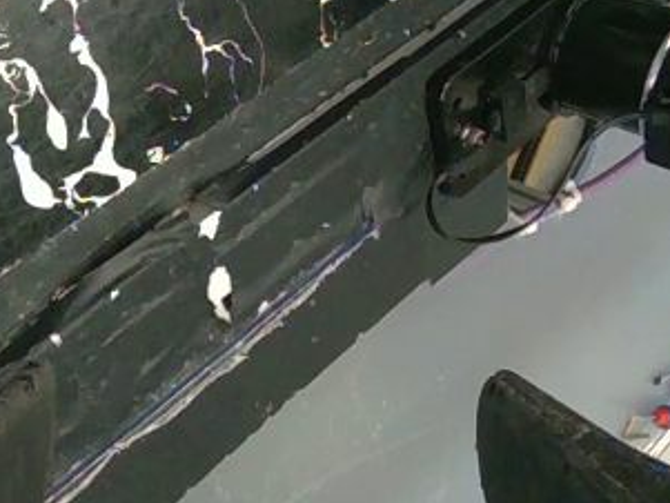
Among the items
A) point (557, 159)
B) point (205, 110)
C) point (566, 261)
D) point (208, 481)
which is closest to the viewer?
point (205, 110)

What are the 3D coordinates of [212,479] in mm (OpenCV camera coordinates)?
(-56, 103, 432)

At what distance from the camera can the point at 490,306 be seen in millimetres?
562

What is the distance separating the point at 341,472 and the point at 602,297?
0.836 feet

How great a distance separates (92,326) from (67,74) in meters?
0.099

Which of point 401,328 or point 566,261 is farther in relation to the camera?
point 566,261

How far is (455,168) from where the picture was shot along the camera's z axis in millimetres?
462

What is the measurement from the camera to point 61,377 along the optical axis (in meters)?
0.347

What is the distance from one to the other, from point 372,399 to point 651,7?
23.4cm

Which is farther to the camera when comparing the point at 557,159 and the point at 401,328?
the point at 557,159

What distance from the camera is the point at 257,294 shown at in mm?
407

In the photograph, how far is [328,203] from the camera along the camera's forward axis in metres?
0.417

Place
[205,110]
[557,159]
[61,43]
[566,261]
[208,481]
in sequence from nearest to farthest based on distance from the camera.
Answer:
[61,43] → [205,110] → [208,481] → [557,159] → [566,261]

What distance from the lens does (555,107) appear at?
49.1cm

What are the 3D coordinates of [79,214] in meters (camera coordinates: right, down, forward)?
(-0.087, -0.012, 0.321)

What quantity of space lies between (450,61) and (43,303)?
21.2 centimetres

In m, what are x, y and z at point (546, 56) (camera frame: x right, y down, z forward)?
(0.101, -0.094, 0.472)

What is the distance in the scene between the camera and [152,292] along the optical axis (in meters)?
0.365

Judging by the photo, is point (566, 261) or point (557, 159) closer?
point (557, 159)

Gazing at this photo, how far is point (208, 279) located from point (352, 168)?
0.273 feet

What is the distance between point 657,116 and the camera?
0.430 metres

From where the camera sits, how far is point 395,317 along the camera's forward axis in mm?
493
